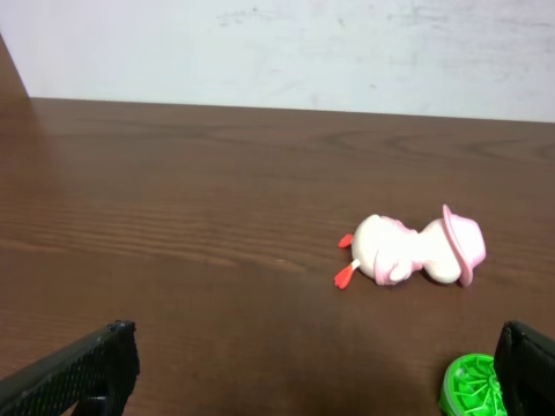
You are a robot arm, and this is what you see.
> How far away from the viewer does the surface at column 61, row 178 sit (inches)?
18.3 inches
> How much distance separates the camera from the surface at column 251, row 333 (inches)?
11.0 inches
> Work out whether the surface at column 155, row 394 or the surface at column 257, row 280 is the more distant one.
The surface at column 257, row 280
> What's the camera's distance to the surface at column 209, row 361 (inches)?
10.4 inches
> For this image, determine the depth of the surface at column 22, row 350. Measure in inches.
11.0 inches
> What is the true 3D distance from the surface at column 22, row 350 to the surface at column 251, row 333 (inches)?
6.3 inches
